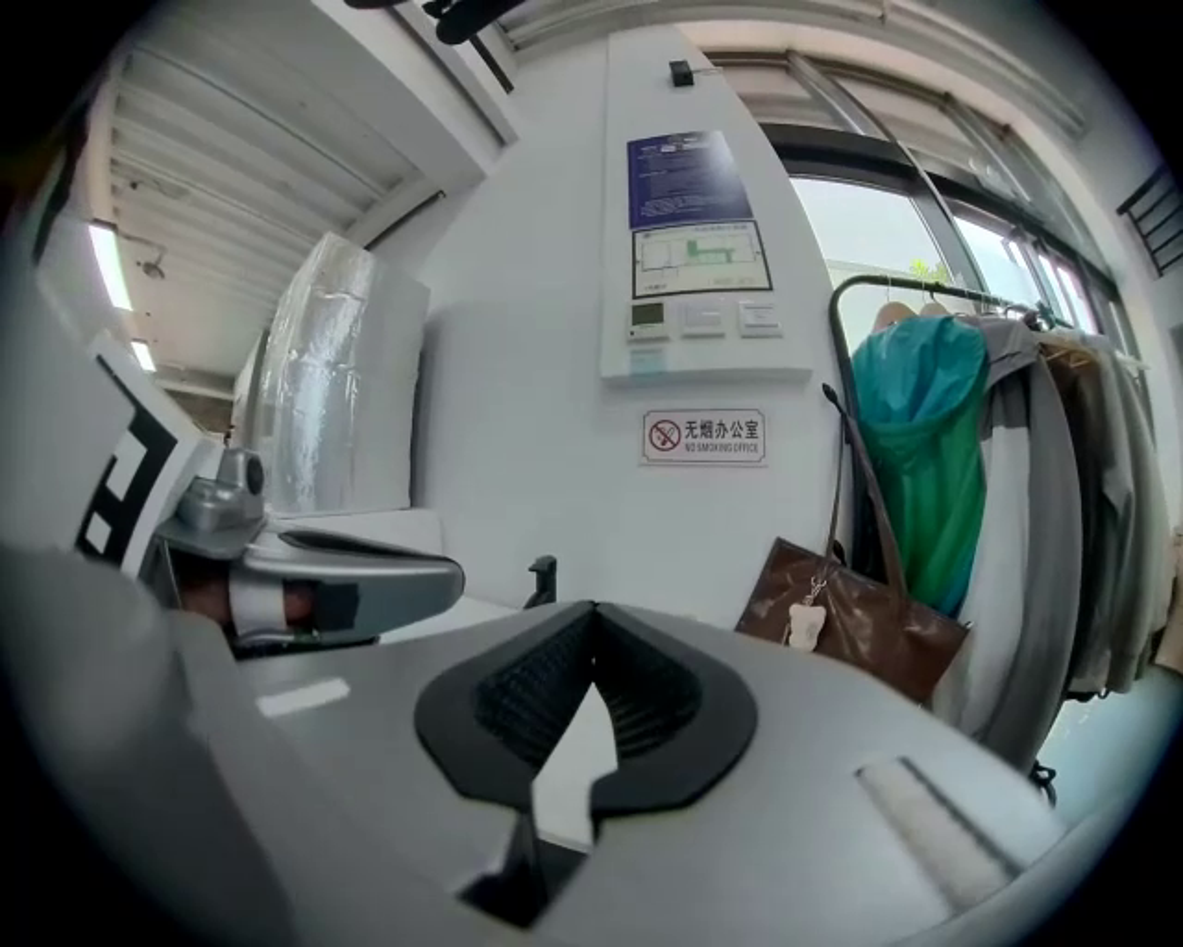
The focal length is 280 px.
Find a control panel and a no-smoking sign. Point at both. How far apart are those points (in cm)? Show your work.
Control panel: pixel (647, 320), depth: about 52.3 cm
No-smoking sign: pixel (705, 437), depth: about 52.4 cm
Difference across the image: about 26.2 cm
Depth difference = 52.4 - 52.3 = 0.1 cm
Total distance = sqrt(difference across the image^2 + depth difference^2) = sqrt(26.2^2 + 0.1^2) = 26.2 cm
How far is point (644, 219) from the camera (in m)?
0.537
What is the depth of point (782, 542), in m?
0.443
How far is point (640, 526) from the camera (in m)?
0.555
